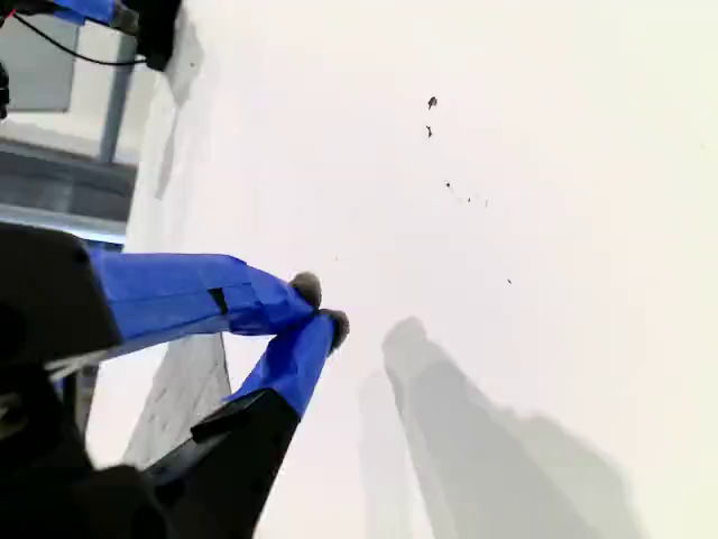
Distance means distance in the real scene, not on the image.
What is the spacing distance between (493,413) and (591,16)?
92 millimetres

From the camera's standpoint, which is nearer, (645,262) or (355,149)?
(645,262)

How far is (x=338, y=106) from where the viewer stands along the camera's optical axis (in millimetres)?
204

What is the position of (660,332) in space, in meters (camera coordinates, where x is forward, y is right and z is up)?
(0.090, 0.053, -0.011)

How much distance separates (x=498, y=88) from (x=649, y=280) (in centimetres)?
6.5

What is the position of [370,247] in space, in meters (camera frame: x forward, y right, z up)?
(0.170, 0.003, 0.007)

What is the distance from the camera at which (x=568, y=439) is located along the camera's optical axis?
0.102 metres

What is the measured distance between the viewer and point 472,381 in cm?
12.6

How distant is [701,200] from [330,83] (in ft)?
0.519

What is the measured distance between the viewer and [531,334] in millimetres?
114

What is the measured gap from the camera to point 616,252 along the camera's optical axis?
9.9 cm

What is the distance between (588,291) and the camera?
4.09 inches

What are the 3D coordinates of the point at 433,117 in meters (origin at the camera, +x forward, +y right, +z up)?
(0.152, 0.021, 0.045)

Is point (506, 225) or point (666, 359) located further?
point (506, 225)

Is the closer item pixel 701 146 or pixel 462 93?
pixel 701 146

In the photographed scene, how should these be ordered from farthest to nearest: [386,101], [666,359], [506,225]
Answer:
[386,101], [506,225], [666,359]

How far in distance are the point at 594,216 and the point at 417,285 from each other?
5.6cm

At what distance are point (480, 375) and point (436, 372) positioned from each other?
1.4cm

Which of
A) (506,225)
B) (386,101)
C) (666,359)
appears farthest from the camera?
(386,101)

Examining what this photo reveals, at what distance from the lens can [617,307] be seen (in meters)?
0.097

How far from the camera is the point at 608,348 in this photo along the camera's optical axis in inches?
3.84

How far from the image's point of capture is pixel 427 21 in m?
0.162
